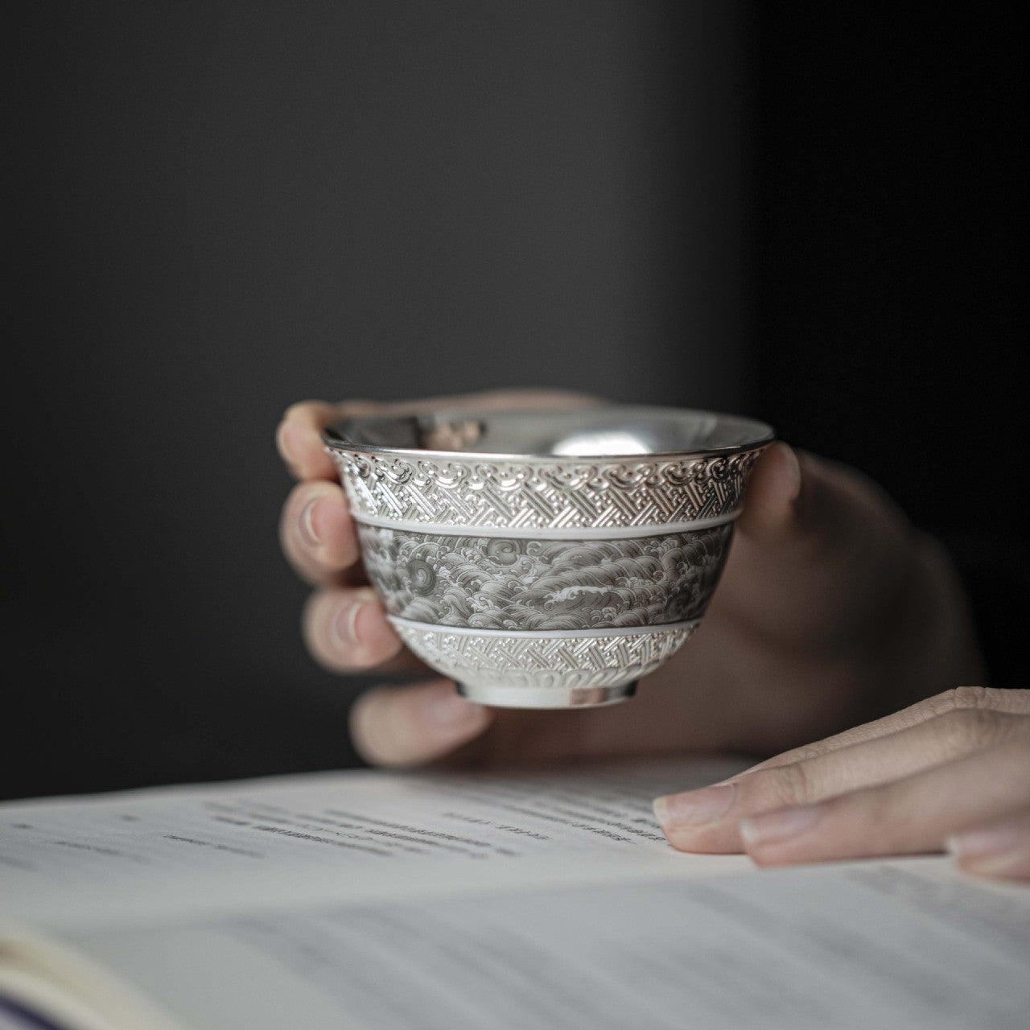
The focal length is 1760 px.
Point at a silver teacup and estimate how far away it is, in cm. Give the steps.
Position in the image: (545, 537)
Opposite edges: (363, 544), (731, 534)
Size in pixels = sqrt((731 - 363)**2 + (544 - 534)**2) = 368 px
Actual size ~ 5.9 cm
Distance from the camera = focal length * actual size / size in pixels = 1760 * 5.9 / 368 = 28.2 cm
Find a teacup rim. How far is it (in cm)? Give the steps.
Position in the image: (418, 453)
Opposite edges: (322, 438), (772, 438)
Size in pixels = 772 - 322 = 450 px
Actual size ~ 7.1 cm
Distance from the camera = focal length * actual size / size in pixels = 1760 * 7.1 / 450 = 27.8 cm
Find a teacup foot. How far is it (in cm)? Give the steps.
Position in the image: (545, 696)
Opposite edges: (459, 692), (636, 692)
Size in pixels = 636 - 459 = 177 px
Actual size ~ 2.9 cm
Distance from the camera = focal length * actual size / size in pixels = 1760 * 2.9 / 177 = 28.8 cm
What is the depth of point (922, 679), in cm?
42.2
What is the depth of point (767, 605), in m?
0.39
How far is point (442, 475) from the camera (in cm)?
27.1
